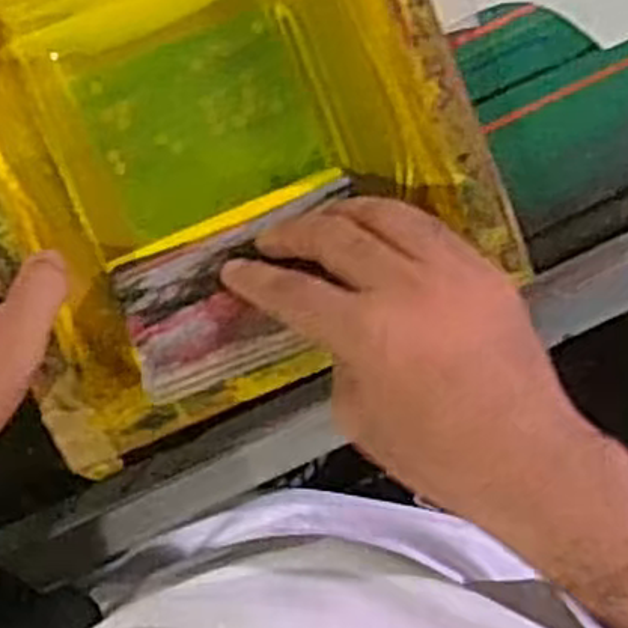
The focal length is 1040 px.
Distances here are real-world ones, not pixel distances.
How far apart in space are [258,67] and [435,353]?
201 millimetres

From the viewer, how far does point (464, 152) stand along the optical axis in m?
0.497

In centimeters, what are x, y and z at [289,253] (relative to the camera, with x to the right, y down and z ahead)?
(-1.0, -2.6, 44.5)

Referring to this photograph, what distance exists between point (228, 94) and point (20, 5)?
11.0 cm

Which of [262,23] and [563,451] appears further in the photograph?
[262,23]

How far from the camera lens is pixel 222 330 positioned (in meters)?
0.443

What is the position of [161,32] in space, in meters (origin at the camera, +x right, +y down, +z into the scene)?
(-0.076, -0.141, 0.513)

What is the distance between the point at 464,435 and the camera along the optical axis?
397 millimetres

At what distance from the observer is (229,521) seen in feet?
1.836

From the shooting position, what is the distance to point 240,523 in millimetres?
555

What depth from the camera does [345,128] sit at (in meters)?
0.529

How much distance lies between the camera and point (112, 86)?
0.514 metres

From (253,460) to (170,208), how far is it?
14.5 cm

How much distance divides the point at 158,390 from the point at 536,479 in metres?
0.154

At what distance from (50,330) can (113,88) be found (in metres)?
0.132

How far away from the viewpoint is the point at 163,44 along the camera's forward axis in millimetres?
515

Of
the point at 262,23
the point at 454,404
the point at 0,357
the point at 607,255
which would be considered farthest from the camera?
the point at 607,255

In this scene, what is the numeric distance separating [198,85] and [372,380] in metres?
0.203

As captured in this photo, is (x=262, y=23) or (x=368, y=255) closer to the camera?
(x=368, y=255)

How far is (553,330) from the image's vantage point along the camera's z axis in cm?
58.0

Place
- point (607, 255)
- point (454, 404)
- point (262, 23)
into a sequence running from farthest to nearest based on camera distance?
point (607, 255), point (262, 23), point (454, 404)

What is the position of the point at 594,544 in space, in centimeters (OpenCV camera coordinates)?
(10.0, 8.2, 38.5)
